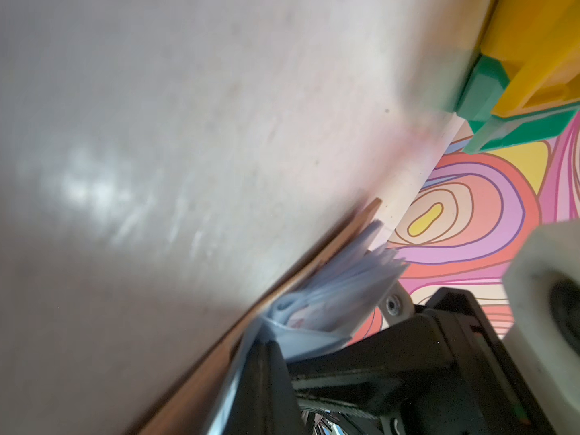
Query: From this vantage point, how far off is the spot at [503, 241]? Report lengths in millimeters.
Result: 605
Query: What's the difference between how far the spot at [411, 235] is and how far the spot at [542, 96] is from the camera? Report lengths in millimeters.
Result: 519
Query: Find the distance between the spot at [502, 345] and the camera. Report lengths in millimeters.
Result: 128
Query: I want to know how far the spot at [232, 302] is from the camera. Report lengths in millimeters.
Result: 63
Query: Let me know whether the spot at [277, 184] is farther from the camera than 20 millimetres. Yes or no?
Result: yes
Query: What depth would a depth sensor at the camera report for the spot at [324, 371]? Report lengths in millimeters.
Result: 121
